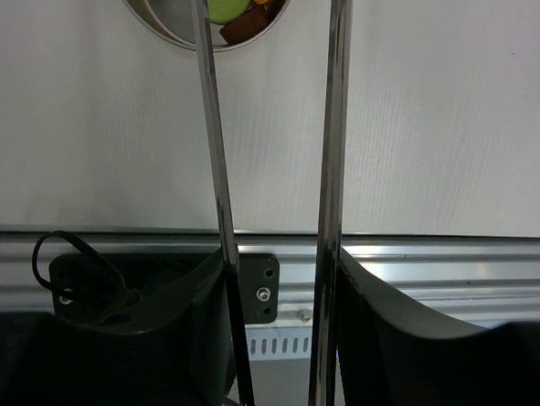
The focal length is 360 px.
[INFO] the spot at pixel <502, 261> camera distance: 14.7 inches
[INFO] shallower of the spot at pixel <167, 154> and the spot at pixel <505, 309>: the spot at pixel <167, 154>
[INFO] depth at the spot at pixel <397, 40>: 11.7 inches
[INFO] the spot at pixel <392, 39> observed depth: 11.7 inches
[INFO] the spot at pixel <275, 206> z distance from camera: 12.8 inches
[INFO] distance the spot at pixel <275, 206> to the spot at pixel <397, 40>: 6.9 inches
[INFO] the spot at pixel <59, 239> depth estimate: 12.1 inches
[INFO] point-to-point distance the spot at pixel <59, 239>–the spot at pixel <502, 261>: 17.2 inches
